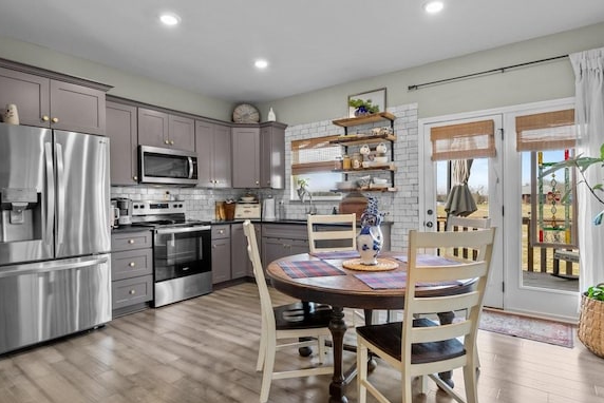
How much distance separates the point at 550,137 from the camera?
334 centimetres

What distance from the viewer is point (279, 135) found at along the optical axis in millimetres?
5289

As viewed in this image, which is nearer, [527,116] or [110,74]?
[527,116]

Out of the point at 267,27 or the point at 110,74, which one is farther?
the point at 110,74

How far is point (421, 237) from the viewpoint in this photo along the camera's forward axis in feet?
4.77

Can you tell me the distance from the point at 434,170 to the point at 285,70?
211 cm

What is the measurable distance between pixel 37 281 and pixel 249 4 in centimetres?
277

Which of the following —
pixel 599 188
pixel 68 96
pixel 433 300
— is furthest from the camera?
pixel 68 96

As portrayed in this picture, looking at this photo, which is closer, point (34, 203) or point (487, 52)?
point (34, 203)

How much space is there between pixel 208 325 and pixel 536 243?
3.29m

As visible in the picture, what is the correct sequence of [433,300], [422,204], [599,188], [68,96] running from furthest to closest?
[422,204], [68,96], [599,188], [433,300]

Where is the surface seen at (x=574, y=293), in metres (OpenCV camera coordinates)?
(2.55, 0.86, 3.28)

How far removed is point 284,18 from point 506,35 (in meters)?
2.11

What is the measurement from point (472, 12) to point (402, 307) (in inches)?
103

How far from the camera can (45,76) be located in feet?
10.1

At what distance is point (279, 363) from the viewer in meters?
2.52

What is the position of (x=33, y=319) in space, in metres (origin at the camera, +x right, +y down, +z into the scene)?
(-2.10, 0.92, 2.84)

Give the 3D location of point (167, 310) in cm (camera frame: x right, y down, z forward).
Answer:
(-143, 116, 382)

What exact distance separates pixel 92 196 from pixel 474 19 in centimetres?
370

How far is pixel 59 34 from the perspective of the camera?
3309 mm

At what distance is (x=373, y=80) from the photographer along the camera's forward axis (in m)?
4.48

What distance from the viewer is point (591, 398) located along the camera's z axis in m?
2.00

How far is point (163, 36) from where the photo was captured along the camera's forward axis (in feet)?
11.0
